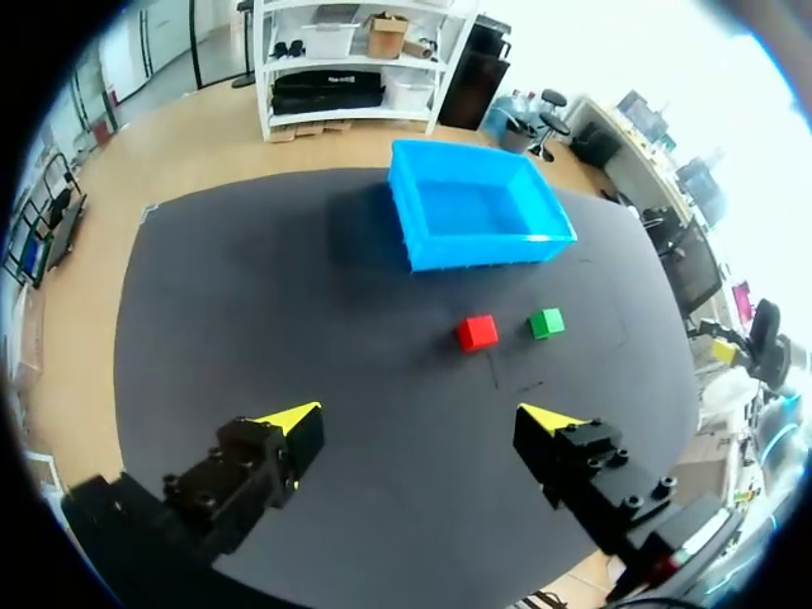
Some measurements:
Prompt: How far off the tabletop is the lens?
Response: Approximately 26.5 cm

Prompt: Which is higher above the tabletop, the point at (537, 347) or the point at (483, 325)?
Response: The point at (483, 325)

